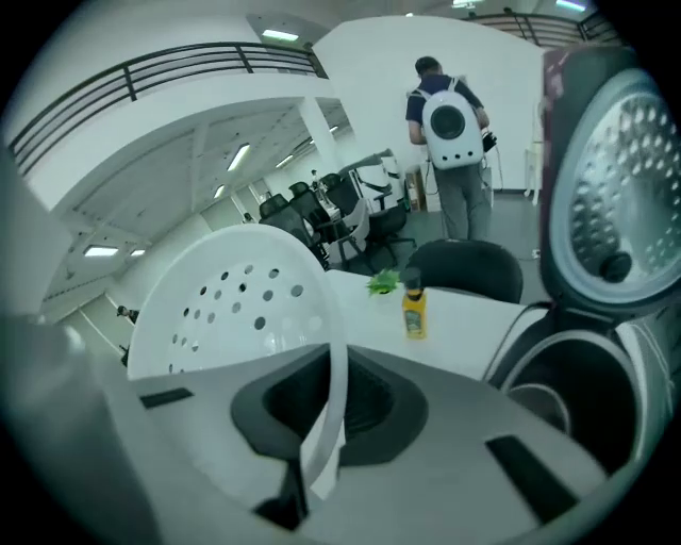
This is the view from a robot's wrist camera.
Is it the case that pixel (283, 209) is closer to the camera than pixel (253, 134)?
[a] No
[b] Yes
b
Depth estimate for pixel (368, 151), please.
[a] 2.7 m
[b] 1.2 m
a
Find the distance between pixel (371, 142) and the camera.
[a] 3.8 m
[b] 2.5 m
b
